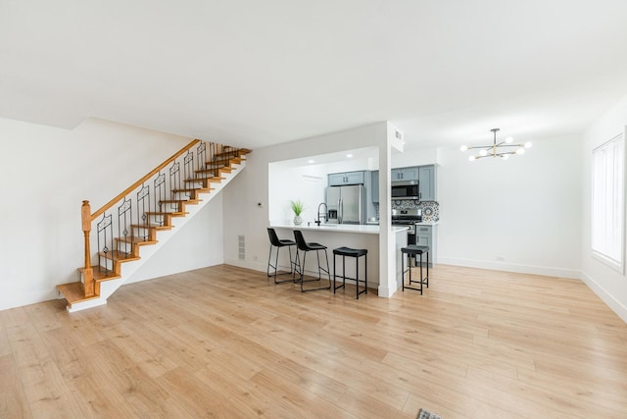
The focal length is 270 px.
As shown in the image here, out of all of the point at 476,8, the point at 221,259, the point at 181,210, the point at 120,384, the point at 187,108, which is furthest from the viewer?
the point at 221,259

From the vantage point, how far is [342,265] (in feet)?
15.5

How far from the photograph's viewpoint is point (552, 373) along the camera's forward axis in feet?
7.15

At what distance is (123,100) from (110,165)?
2.13 meters

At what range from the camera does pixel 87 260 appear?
371 centimetres

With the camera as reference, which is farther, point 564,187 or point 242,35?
point 564,187

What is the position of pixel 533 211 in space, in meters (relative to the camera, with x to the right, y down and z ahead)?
(4.23, 0.04, 5.18)

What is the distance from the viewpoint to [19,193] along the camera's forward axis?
151 inches

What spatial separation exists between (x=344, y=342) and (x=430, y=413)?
3.38 ft

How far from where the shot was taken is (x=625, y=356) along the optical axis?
7.90 feet

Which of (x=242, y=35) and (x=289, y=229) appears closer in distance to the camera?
(x=242, y=35)

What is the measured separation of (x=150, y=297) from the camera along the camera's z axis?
4.13 meters

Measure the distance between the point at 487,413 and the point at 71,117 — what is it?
5.45 meters

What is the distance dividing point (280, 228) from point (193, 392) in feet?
11.8

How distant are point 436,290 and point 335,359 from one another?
255 cm

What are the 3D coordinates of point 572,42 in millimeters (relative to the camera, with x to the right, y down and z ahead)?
(1951, -1254, 2027)

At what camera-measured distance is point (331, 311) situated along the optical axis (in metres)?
3.49

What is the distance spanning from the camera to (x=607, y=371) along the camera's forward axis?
220 centimetres

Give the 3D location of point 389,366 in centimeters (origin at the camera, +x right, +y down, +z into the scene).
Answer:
(64, 133, 229)

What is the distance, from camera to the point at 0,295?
12.1ft

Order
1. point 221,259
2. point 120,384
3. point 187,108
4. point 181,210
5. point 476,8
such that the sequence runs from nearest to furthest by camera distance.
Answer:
point 476,8 < point 120,384 < point 187,108 < point 181,210 < point 221,259

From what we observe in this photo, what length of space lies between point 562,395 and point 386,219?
2493 millimetres

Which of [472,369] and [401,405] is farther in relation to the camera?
[472,369]
